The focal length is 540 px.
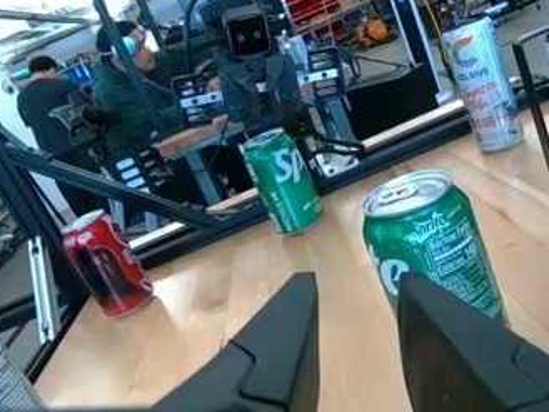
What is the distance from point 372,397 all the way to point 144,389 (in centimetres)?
22.8

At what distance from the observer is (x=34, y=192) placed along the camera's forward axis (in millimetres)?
726

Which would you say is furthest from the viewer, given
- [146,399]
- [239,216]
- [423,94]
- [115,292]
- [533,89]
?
[423,94]

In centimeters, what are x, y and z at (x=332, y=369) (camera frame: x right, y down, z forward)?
(4.3, 11.9, 39.2)

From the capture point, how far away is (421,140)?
2.456ft

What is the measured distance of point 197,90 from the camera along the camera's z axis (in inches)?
23.60

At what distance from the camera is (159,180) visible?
220.9 cm

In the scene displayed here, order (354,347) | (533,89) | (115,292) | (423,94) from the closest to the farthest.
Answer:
(533,89) < (354,347) < (115,292) < (423,94)

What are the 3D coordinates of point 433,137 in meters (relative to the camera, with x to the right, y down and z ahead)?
(0.223, -0.096, 0.747)

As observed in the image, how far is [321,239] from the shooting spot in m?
0.62

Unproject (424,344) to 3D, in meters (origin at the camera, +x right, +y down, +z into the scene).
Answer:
(0.025, 0.023, 0.089)

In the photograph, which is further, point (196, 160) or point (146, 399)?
point (196, 160)

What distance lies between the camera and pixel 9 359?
1.159 feet

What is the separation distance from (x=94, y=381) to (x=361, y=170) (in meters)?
0.43

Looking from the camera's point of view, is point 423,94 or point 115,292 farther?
point 423,94

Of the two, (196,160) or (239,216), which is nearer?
(239,216)

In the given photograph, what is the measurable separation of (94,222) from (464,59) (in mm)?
465

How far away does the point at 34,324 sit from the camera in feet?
2.51

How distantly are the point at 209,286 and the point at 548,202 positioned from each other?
37.6 centimetres

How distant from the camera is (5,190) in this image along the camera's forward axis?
0.71 meters

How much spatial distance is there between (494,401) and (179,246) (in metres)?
0.75

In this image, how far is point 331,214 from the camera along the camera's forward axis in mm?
677

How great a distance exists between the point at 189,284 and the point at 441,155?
360 millimetres
